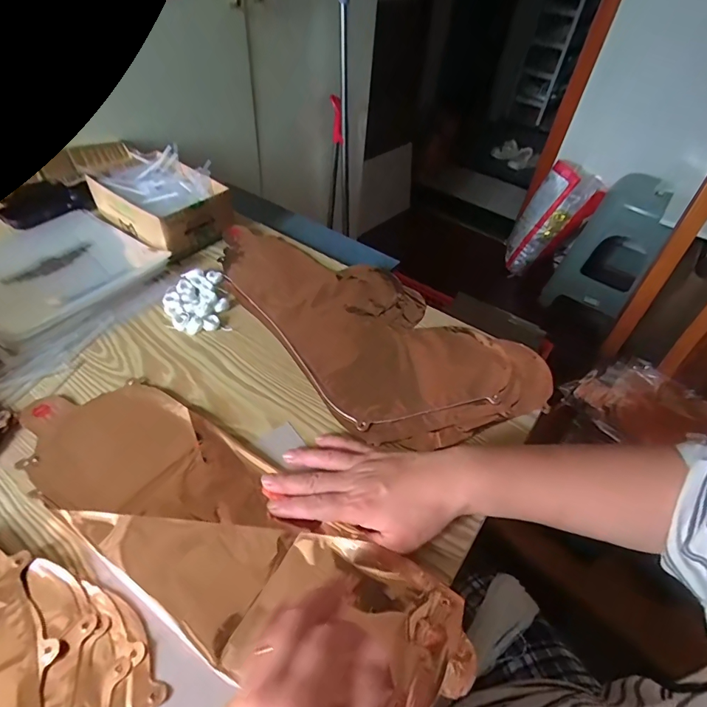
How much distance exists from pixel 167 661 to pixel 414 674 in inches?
6.69

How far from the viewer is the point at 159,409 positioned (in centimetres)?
42.1

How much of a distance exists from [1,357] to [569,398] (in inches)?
34.10

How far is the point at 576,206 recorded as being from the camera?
77.03 inches

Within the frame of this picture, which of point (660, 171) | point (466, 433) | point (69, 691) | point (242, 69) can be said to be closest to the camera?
point (69, 691)

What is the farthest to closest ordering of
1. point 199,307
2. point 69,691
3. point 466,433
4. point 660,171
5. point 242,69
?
1. point 660,171
2. point 242,69
3. point 199,307
4. point 466,433
5. point 69,691

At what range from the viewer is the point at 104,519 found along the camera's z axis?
32.4 cm

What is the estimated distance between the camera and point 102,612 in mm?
304

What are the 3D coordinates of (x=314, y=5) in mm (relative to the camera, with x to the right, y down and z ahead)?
(-92, -810, 965)

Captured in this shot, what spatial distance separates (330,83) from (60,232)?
2.680ft

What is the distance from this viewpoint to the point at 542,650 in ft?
1.51

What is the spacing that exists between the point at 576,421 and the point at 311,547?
605 mm

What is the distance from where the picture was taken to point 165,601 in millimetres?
304

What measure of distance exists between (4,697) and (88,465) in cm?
16.4

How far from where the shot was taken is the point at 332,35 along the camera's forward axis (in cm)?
102.0

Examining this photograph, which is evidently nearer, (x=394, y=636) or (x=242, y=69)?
(x=394, y=636)

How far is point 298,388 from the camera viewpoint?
18.16 inches

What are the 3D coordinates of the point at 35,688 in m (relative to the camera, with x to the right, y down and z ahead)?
(-0.210, 0.221, 0.274)

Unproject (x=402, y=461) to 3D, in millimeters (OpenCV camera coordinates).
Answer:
(42, 92, 352)

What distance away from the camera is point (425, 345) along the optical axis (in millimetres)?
523

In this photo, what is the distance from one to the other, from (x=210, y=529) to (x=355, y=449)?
0.14m

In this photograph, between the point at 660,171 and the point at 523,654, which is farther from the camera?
the point at 660,171
